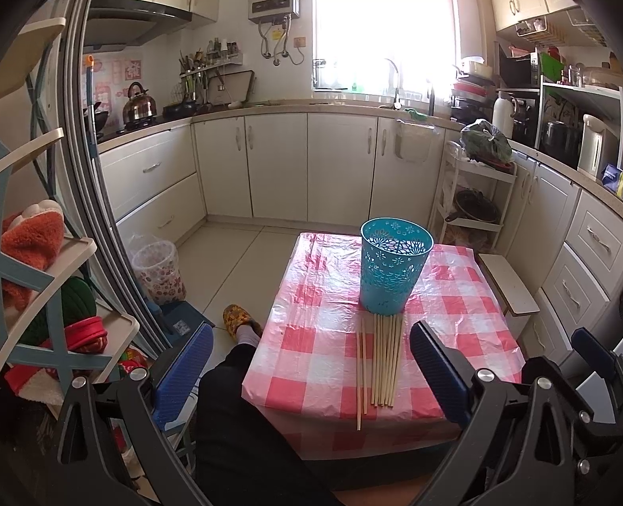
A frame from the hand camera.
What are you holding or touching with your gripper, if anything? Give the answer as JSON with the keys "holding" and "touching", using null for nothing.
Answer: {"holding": null, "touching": null}
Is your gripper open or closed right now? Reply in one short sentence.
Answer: The grippers in view look open.
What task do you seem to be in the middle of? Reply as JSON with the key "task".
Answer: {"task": "possibly putting the thin wooden sticks into the teal basket"}
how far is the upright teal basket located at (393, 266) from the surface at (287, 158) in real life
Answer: About 1.12 metres
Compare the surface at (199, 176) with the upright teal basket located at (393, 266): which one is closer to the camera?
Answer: The upright teal basket located at (393, 266)
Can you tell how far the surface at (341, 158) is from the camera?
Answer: About 1.25 metres
